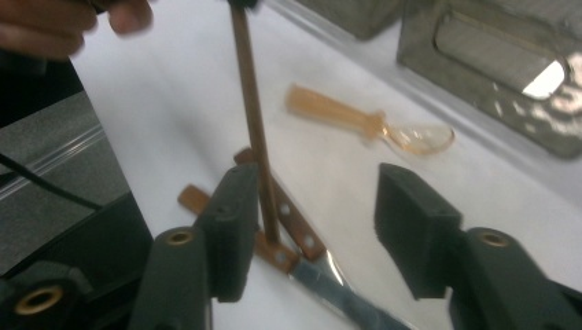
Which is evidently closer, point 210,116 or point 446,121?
point 446,121

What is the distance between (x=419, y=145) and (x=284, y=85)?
0.412 feet

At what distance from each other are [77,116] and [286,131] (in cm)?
140.5

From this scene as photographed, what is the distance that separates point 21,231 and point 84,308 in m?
1.326

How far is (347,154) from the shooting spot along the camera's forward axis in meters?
0.221

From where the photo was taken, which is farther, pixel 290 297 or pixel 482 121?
pixel 482 121

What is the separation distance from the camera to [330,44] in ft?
0.957

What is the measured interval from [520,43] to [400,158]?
96mm

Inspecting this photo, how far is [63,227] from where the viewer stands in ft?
3.322

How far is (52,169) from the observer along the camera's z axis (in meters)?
1.152

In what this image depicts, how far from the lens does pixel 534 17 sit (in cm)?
15.8

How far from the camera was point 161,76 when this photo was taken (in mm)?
301

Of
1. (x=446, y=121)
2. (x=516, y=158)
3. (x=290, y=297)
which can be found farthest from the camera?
(x=446, y=121)

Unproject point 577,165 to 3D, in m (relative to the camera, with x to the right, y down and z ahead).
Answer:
(0.186, 0.000, 0.192)

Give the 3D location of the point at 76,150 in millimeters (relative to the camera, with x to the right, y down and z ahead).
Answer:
(-861, -59, 1189)

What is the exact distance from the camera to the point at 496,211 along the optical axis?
0.604 feet

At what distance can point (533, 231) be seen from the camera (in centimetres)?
17.5

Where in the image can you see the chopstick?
(253, 129)
